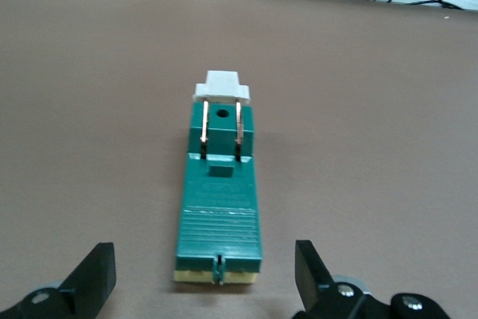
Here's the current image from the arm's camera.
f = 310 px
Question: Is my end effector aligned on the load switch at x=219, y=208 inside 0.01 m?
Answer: no

